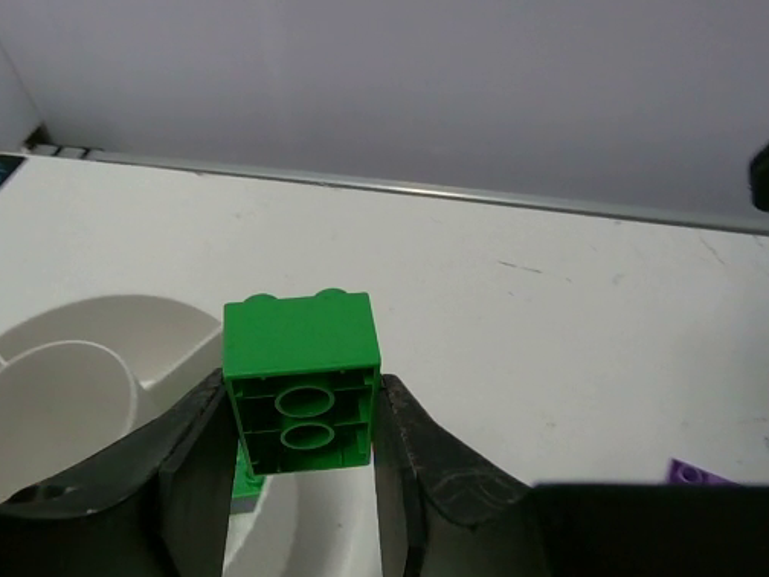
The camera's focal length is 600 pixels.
The small green lego at (x=301, y=368) lies at roughly 4.8 inches from the camera.
A gripper closing on the small green lego at (x=301, y=368) needs an opening of about 1.3 inches.
